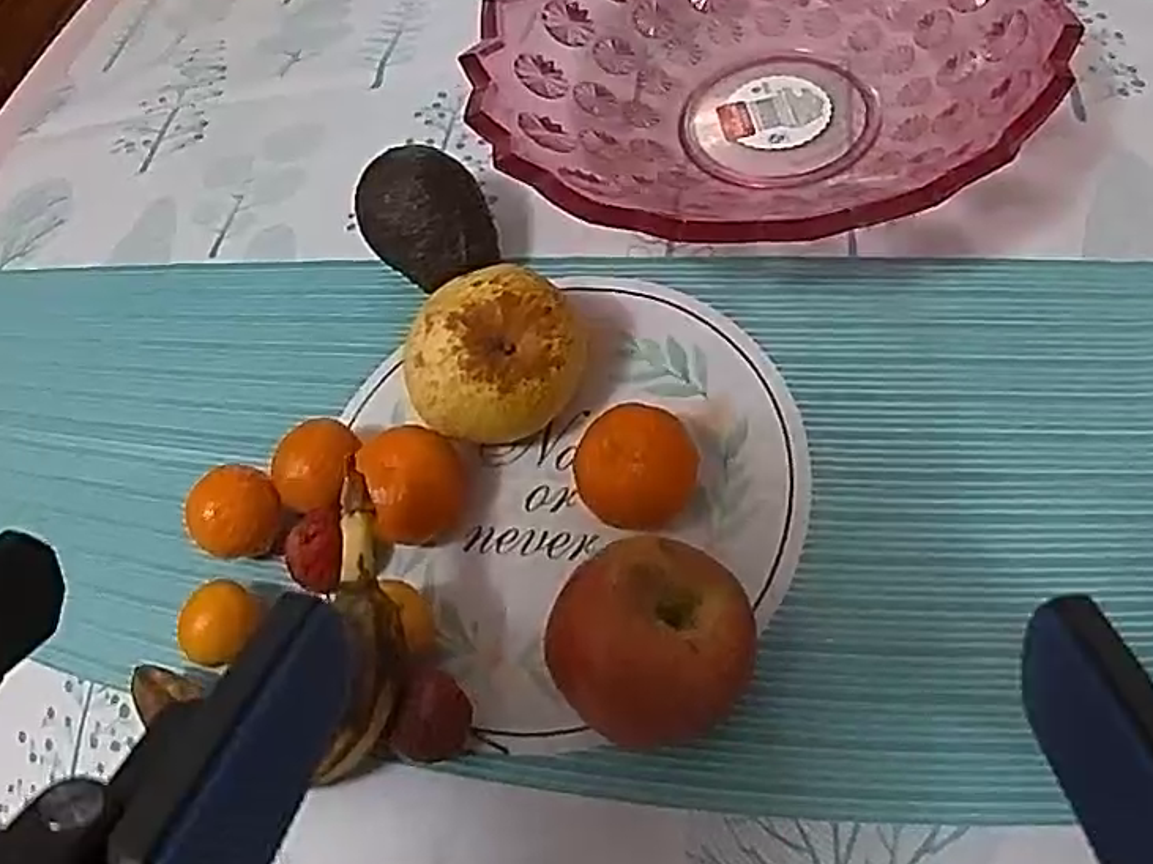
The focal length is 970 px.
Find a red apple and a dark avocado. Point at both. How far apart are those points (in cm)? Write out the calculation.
Red apple: pixel (650, 637), depth ≈ 27.7 cm
Dark avocado: pixel (423, 212), depth ≈ 40.7 cm
Gap across the image ≈ 17.7 cm
Depth gap = 40.7 − 27.7 = 13.0 cm
Total distance = √(gap across the image² + depth gap²) = √(17.7² + 13.0²) = 22.0 cm
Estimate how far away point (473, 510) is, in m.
0.37
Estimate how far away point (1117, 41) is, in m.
0.47
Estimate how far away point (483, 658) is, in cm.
33.5
